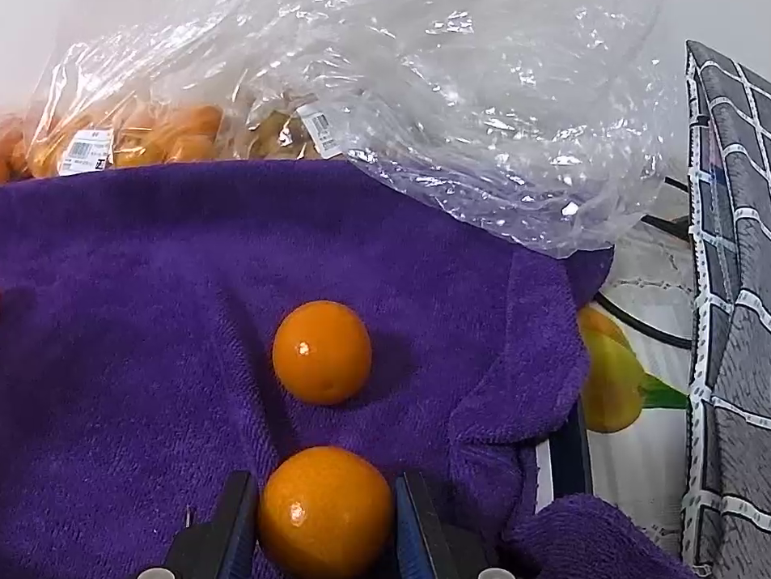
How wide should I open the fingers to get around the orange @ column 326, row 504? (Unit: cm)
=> 2.9
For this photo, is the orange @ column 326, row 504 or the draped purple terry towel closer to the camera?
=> orange
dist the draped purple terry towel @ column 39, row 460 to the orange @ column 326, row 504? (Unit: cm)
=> 11.7
